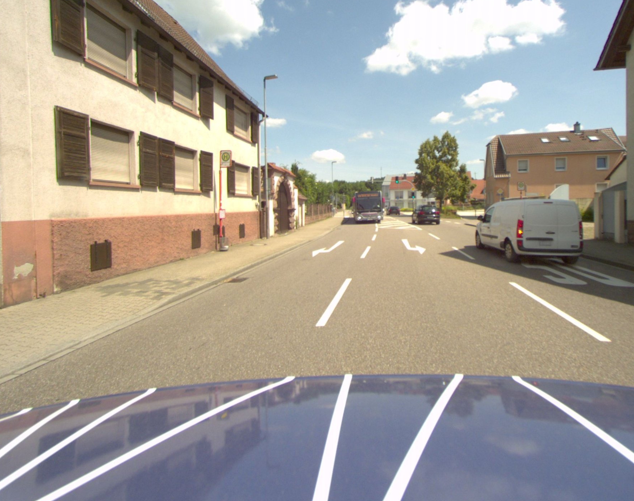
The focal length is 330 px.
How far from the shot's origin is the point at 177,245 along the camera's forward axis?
10431 millimetres

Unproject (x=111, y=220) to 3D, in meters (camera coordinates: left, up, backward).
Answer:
(4.68, 0.75, -8.09)

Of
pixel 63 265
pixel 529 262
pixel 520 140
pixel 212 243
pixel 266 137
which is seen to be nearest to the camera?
pixel 63 265

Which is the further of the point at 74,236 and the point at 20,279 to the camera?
the point at 74,236

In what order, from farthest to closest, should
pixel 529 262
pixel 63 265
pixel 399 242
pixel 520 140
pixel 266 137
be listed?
pixel 520 140 → pixel 266 137 → pixel 399 242 → pixel 529 262 → pixel 63 265

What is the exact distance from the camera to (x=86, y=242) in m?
7.43

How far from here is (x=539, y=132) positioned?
3391 cm

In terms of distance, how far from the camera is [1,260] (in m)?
6.00

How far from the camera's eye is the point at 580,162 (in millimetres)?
29875

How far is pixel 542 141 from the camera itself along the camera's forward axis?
1272 inches

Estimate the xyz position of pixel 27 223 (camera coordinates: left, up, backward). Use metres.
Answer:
(5.05, 0.53, -6.33)

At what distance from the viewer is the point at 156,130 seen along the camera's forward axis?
9.31 m

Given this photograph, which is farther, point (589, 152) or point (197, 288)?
point (589, 152)

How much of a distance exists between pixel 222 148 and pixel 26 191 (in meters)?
7.52

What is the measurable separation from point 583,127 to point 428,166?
17.3 meters

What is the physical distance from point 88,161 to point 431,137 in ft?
135

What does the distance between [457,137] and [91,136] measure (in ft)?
134

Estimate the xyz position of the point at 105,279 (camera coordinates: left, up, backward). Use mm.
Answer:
(4632, -581, -7968)

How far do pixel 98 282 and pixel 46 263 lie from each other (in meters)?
1.22

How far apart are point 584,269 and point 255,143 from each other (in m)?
14.0

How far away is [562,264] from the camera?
7170mm

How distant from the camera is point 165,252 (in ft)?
32.6
